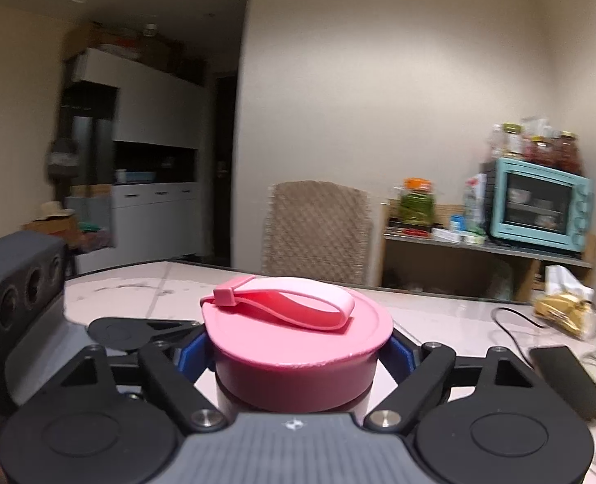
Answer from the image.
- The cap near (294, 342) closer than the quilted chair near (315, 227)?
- yes
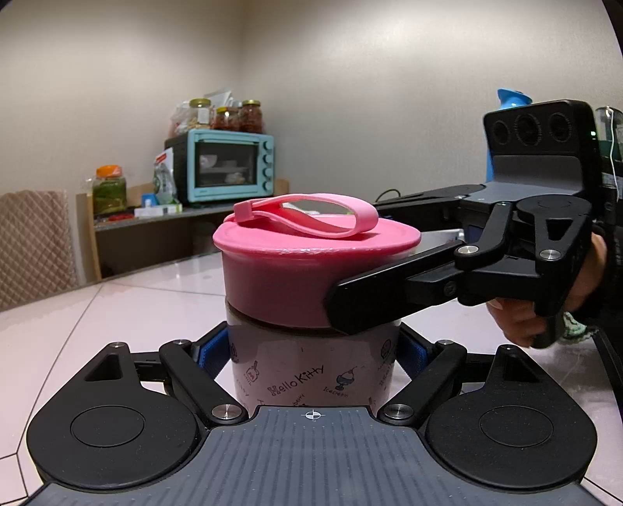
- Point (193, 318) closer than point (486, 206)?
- no
